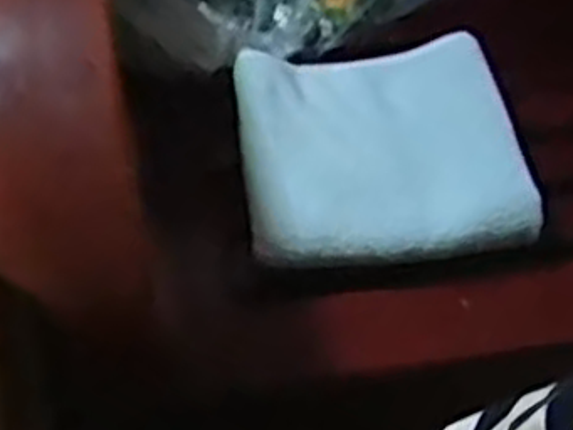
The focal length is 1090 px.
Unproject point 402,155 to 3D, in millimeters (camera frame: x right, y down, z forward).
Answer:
(77, -39, 730)

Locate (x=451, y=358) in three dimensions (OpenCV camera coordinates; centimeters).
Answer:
(10.4, 9.0, 68.4)

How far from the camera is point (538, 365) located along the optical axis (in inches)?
27.15

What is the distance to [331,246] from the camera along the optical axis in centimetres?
68.1

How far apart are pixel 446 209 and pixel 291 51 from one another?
0.737 ft

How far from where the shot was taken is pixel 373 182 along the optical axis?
703 mm

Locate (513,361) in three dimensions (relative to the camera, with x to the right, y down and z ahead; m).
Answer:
(0.143, 0.093, 0.686)

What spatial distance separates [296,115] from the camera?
2.472ft

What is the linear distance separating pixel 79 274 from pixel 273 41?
392 millimetres

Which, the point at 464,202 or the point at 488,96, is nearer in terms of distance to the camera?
the point at 464,202

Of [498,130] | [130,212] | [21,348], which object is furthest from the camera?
[498,130]

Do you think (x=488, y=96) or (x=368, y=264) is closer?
(x=368, y=264)

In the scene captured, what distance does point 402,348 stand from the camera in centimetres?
68.4

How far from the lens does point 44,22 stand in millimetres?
519

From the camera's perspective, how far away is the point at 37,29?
51.8 cm

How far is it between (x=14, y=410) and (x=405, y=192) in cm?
27.6

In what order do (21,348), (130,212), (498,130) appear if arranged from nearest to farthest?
(130,212)
(21,348)
(498,130)

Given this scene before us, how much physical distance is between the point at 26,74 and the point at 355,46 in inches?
16.19

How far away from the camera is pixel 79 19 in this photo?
51.6 cm

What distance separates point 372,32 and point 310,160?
0.197m

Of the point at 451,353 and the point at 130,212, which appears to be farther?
the point at 451,353

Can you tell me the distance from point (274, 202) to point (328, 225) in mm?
40

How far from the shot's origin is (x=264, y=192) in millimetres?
706
